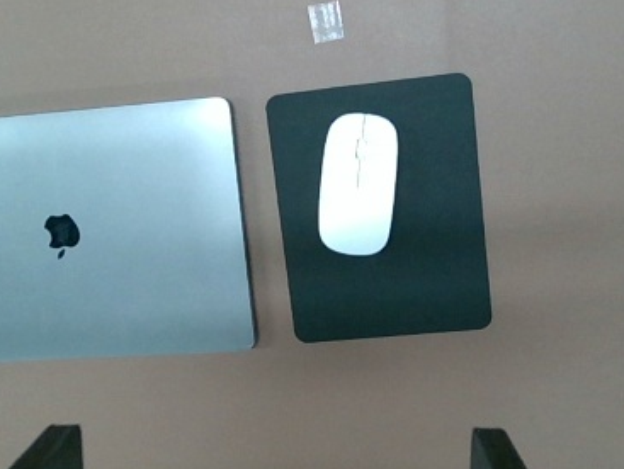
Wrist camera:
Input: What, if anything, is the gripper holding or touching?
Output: The gripper does not appear to be holding or touching anything.
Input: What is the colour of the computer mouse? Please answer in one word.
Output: White
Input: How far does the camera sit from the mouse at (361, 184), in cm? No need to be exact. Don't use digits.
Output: Fifty-one centimetres.
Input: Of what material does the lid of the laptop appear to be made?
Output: Smooth, silvery metal
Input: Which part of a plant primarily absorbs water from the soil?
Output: The roots
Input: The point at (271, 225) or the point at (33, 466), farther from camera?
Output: The point at (271, 225).
